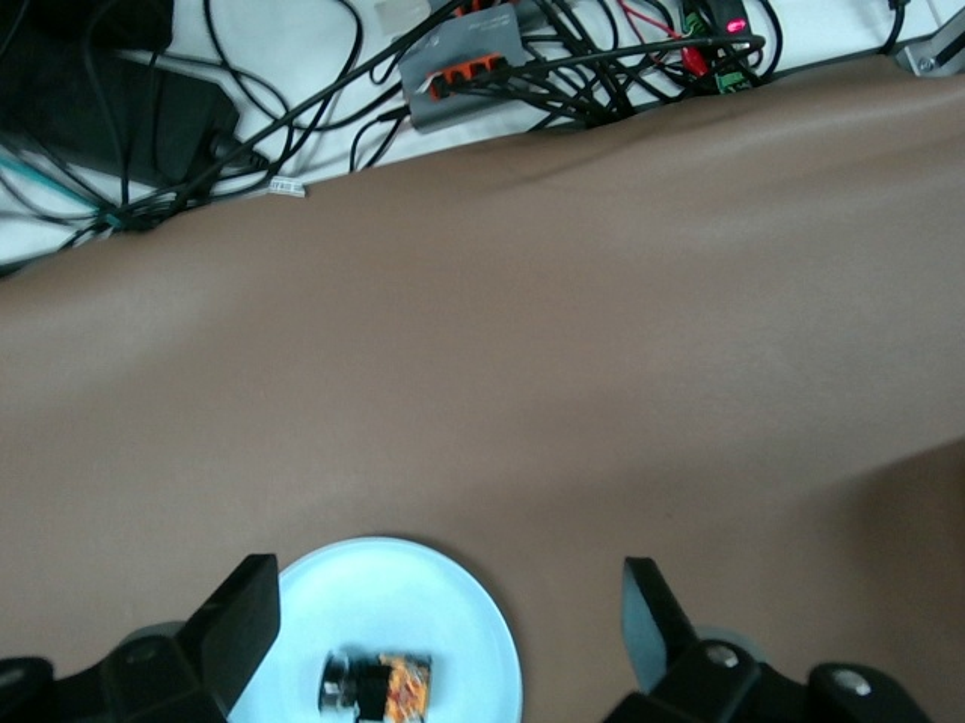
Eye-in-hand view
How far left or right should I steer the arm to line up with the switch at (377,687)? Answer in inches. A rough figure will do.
Estimate: 2in left.
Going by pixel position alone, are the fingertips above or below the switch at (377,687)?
In the image, the fingertips are above the switch at (377,687).
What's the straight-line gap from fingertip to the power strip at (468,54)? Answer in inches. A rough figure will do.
About 16in.
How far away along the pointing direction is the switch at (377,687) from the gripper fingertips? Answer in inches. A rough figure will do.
7in in the pointing direction.
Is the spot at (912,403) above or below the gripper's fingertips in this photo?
The spot at (912,403) appears above the gripper's fingertips in the photo.
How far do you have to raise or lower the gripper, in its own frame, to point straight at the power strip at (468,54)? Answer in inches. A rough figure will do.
The gripper should go 11in up.
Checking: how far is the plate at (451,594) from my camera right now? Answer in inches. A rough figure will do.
About 15in.
